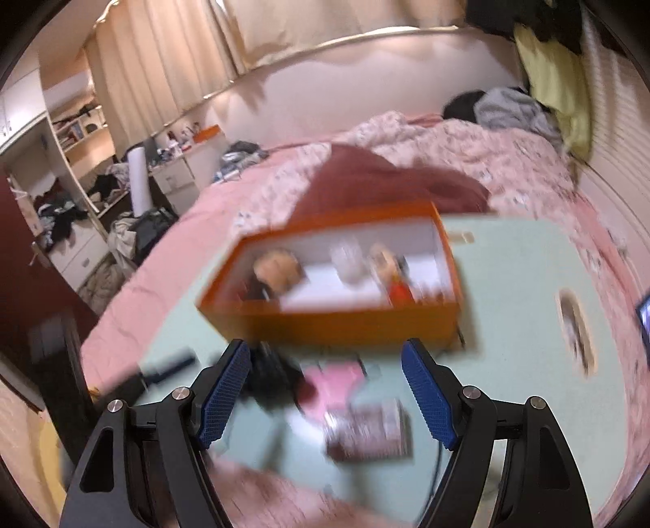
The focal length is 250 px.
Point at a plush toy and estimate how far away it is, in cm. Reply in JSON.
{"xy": [278, 270], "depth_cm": 28.6}
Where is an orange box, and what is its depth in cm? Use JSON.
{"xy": [411, 230], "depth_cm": 25.9}
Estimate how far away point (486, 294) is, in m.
0.208
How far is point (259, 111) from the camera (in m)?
1.248
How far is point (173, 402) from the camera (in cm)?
6.4
